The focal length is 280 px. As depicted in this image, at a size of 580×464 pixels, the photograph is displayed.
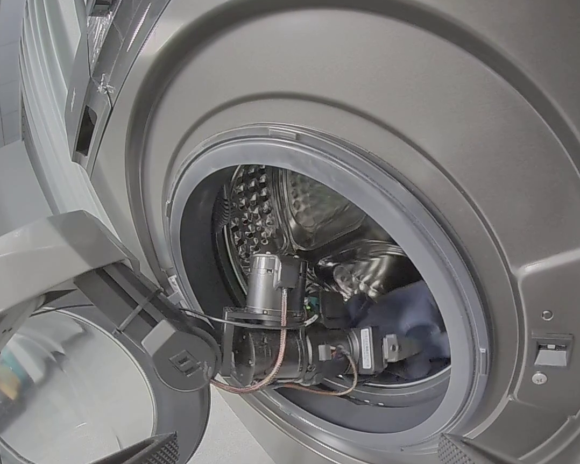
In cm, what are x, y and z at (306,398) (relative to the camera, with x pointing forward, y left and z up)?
(31.1, -2.0, -20.8)

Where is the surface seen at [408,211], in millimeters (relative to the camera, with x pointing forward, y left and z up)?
(123, -54, 11)

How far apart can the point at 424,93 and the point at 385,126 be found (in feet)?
0.076

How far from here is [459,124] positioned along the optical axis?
9.9 centimetres

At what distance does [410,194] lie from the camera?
12.1 centimetres

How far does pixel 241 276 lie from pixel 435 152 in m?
0.327

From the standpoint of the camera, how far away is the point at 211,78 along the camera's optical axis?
0.171m

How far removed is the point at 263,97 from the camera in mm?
156

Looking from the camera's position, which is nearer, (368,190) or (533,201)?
(533,201)

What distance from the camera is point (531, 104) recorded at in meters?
0.077

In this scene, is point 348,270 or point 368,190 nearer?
point 368,190

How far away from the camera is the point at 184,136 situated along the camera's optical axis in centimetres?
21.5

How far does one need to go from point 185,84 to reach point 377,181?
151 millimetres

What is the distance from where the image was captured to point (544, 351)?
9.9cm

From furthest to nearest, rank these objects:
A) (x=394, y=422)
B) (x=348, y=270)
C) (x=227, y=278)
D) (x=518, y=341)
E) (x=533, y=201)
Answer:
(x=348, y=270)
(x=227, y=278)
(x=394, y=422)
(x=518, y=341)
(x=533, y=201)

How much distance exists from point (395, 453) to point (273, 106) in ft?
1.019

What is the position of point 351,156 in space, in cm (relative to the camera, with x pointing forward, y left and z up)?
(13.3, -2.9, 3.7)

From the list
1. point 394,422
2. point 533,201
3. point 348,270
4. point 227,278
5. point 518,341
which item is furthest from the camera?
point 348,270

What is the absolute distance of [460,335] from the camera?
126 millimetres

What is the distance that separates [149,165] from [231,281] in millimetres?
183

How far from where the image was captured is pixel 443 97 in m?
0.099

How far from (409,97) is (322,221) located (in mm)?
443

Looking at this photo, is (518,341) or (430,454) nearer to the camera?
(518,341)
